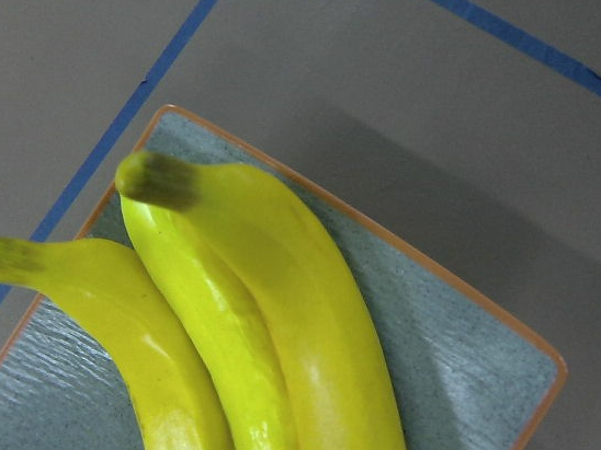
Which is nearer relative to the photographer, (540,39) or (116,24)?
(540,39)

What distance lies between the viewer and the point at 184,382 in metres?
0.21

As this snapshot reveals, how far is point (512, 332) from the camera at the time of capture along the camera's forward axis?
0.20 meters

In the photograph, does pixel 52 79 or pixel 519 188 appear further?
pixel 52 79

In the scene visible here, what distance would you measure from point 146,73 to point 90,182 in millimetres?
76

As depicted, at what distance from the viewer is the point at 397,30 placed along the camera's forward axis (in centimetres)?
29.0

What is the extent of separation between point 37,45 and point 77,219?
12.4 centimetres

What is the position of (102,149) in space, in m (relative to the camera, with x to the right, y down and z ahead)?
(-0.124, -0.047, 0.322)

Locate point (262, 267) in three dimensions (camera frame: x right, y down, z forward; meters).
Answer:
(-0.014, 0.015, 0.182)

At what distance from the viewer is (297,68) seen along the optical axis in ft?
0.98

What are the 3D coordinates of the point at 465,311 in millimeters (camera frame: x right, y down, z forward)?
(67, 35, 204)

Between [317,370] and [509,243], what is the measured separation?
13.8cm

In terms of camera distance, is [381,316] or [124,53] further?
[124,53]

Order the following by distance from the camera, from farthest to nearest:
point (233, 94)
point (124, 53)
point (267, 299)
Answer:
point (124, 53) → point (233, 94) → point (267, 299)

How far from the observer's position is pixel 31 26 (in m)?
0.34

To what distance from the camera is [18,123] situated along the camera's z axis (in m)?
0.34

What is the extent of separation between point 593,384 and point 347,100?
0.20 metres

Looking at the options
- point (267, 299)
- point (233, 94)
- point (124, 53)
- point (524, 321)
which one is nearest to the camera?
point (267, 299)

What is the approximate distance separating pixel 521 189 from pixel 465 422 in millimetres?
128

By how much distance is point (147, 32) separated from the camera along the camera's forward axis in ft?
1.07

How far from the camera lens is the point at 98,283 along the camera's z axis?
20.8 centimetres

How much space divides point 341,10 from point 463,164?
4.55 inches

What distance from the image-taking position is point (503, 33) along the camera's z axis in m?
0.28
